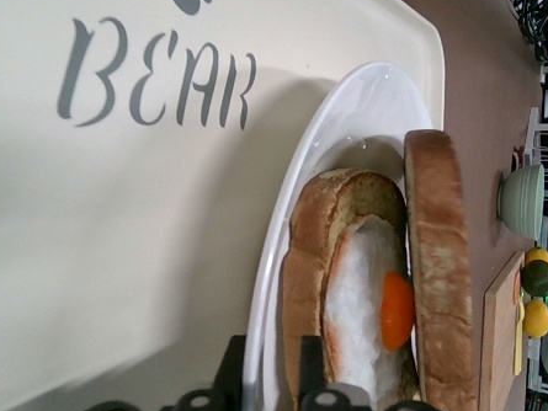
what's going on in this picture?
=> a white plate holds two slices of bread with a fried egg between them, next to a cream tray with grey lettering, with a green bowl and some fruit off to the side.
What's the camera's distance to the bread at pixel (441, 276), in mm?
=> 164
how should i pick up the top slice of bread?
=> pinch it gently by the crust
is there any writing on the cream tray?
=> yes, it has grey lettering on it.
